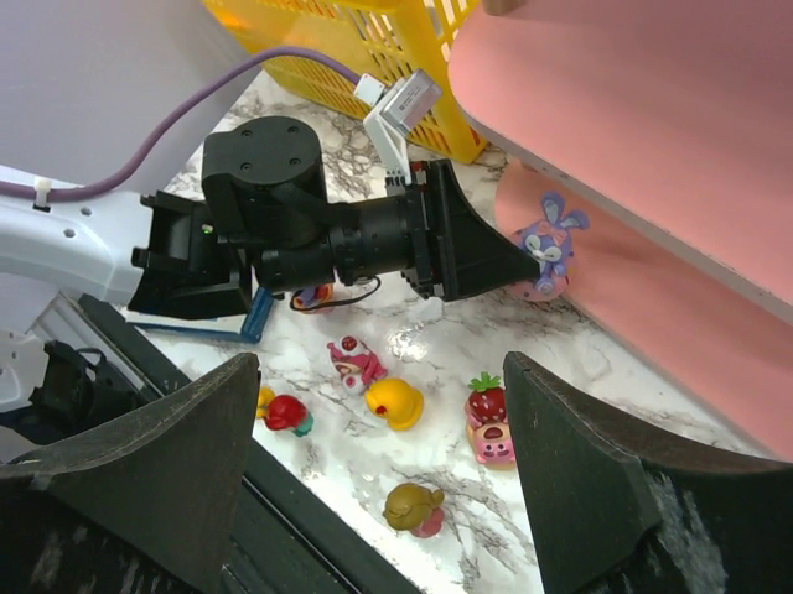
To center the gripper on the purple-and-pink toy at (x=547, y=240), go left or right?
(A) right (B) left
(A)
How far must the end effector move forward until its tips are level with the purple-and-pink toy at (x=547, y=240)?
(A) 121 mm (B) 282 mm (C) 185 mm (D) 430 mm
(C)
